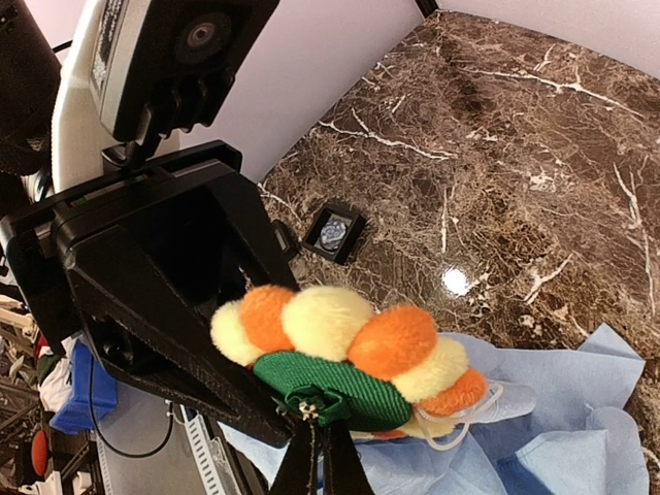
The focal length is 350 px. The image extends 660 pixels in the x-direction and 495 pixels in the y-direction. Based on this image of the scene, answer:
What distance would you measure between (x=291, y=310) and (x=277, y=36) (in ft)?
1.92

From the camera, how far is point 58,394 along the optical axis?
0.59 metres

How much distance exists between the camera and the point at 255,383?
89 mm

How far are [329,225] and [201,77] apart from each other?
0.40m

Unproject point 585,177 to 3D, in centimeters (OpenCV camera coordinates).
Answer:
(29.3, -7.8, 31.0)

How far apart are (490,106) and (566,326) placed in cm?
30.5

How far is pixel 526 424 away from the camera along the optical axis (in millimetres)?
249

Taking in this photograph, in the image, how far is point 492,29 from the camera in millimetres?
470

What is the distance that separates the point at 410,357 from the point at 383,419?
25mm

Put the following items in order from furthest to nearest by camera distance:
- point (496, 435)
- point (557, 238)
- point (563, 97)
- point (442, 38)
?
point (442, 38)
point (563, 97)
point (557, 238)
point (496, 435)

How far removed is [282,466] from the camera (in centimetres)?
6.6

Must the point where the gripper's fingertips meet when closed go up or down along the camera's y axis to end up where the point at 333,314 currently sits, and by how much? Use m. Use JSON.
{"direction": "up", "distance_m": 0.038}

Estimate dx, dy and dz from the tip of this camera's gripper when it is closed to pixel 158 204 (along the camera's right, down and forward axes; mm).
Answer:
(-51, -66, 9)

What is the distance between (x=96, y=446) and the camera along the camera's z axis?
2.111 feet

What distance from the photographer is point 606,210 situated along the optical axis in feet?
0.93

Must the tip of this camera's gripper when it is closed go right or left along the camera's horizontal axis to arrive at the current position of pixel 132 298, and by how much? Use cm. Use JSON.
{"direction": "left", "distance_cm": 4.9}

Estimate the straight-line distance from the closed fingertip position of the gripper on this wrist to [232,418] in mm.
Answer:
28

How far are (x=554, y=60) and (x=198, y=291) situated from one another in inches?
21.18

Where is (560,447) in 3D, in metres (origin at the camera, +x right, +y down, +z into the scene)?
(0.168, 0.139, 0.180)

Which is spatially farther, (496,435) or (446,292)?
(446,292)

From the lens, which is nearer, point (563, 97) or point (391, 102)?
point (563, 97)

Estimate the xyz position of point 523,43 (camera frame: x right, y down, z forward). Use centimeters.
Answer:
(31.5, -31.7, 42.2)

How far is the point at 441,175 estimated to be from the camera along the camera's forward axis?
0.42 m

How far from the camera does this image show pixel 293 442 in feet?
0.25

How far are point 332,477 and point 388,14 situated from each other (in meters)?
0.72

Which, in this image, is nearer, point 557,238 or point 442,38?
point 557,238

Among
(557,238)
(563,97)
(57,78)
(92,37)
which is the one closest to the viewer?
(92,37)
